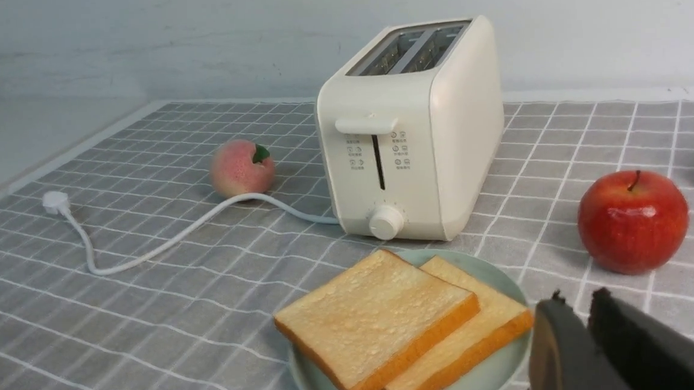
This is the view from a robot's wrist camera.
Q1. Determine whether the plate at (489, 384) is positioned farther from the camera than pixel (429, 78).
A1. no

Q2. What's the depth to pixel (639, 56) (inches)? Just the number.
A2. 28.0

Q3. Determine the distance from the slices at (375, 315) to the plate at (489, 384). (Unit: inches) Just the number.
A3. 3.7

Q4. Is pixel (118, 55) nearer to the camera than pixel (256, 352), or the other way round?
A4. pixel (256, 352)

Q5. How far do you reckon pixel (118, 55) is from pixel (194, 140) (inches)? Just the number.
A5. 17.8

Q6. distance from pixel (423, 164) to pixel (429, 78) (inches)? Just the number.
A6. 2.8

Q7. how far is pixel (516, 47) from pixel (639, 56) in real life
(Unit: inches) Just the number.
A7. 6.3

